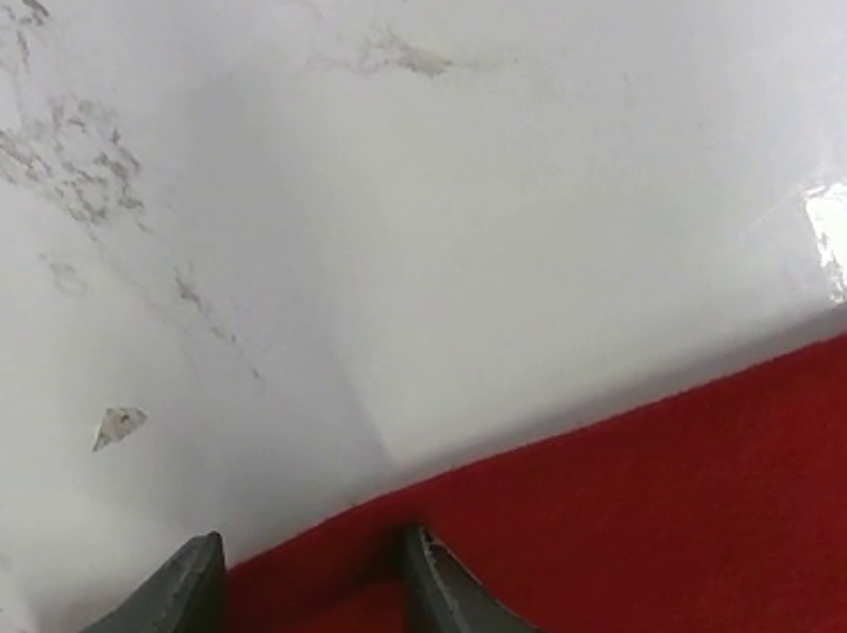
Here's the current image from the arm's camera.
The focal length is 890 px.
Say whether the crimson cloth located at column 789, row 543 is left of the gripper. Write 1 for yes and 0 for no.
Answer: 0
